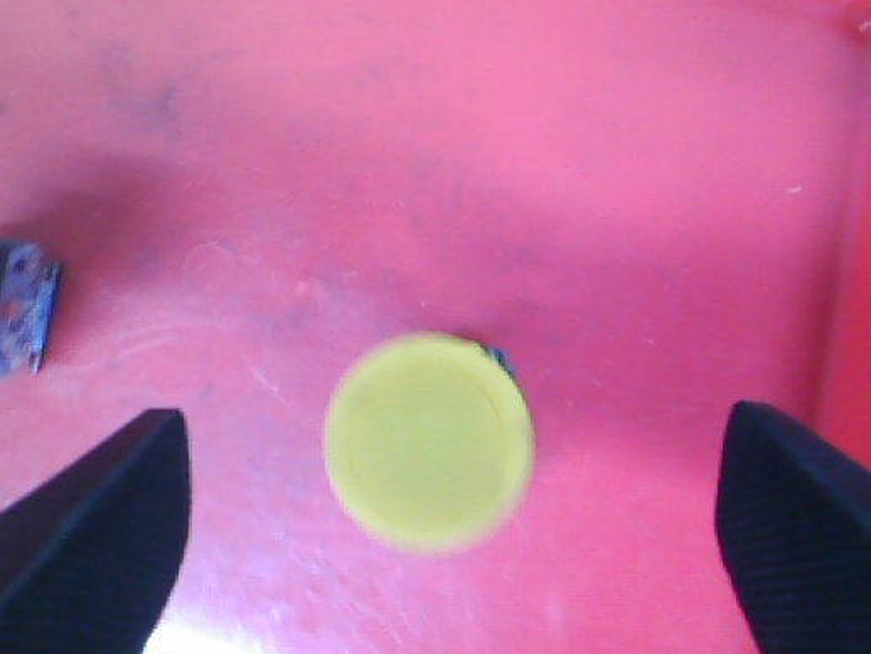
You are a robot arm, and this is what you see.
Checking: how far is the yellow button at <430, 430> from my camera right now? Around 15.2cm.
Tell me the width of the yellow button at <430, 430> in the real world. Around 3.8cm.
